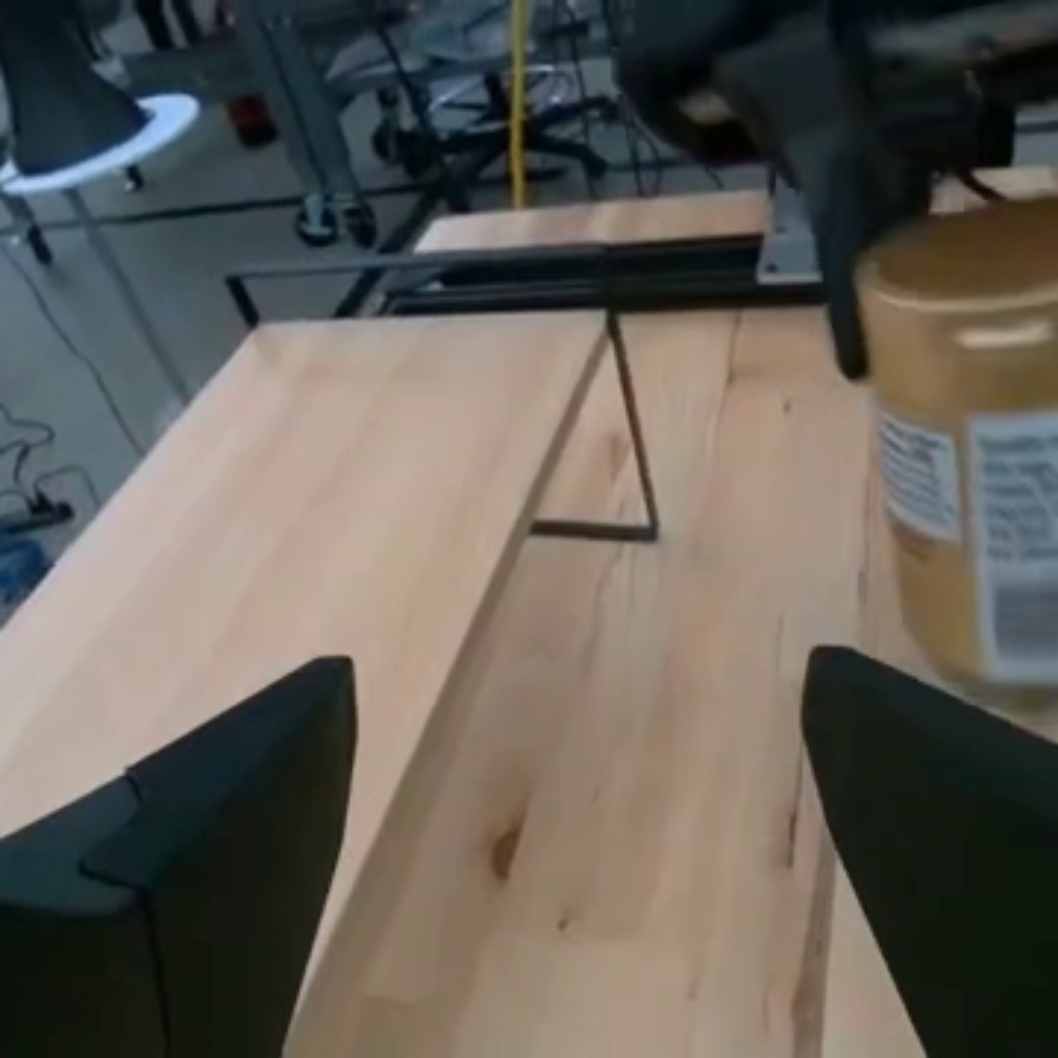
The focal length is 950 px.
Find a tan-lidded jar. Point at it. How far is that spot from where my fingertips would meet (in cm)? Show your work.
Where the fingertips would meet: pixel (589, 704), depth ≈ 11.0 cm
Tan-lidded jar: pixel (1012, 292), depth ≈ 17.4 cm
Forward = object depth - fingertip depth = 17.4 - 11.0 = 6.4 cm
Right of the fingertips ≈ 8.4 cm
Down from the fingertips ≈ -6.4 cm
Straight-line distance = √(forward² + right² + down²) = √(6.4² + 8.4² + (-6.4)²) = 12.3 cm
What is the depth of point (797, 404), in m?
0.59
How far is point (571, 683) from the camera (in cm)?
47.5
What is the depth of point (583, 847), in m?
0.41
